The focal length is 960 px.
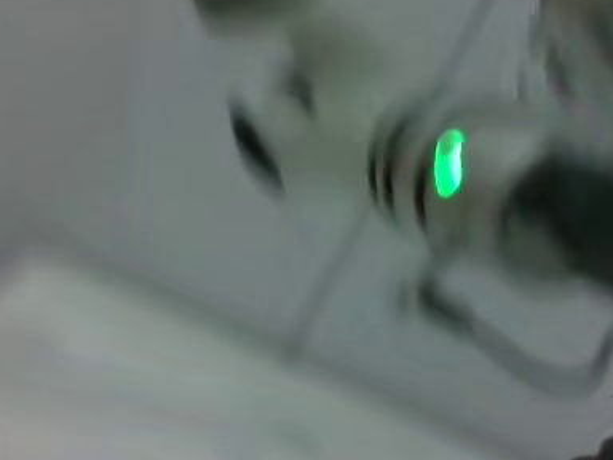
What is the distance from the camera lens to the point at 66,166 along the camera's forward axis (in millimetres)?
591

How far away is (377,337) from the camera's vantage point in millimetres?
637

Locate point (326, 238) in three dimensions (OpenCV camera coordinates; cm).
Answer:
(1.3, 0.6, 61.7)

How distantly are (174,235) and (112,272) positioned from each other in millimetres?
45

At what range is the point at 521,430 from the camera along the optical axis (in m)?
0.662

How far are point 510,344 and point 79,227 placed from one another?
292 millimetres

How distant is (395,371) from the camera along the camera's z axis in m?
0.644

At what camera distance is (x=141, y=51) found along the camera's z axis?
581mm

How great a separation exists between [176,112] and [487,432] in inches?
11.86

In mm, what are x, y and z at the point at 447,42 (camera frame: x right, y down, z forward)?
(86, -115, 594)

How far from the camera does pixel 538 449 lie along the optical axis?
2.189 ft

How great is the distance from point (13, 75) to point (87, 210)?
0.288 feet

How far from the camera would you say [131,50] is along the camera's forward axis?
1.904ft

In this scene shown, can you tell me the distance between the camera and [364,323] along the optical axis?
2.078 ft

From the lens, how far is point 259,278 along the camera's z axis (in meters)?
0.618

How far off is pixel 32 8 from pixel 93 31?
1.38 inches

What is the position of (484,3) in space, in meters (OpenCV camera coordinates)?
(0.108, -0.137, 0.592)

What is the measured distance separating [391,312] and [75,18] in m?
0.265
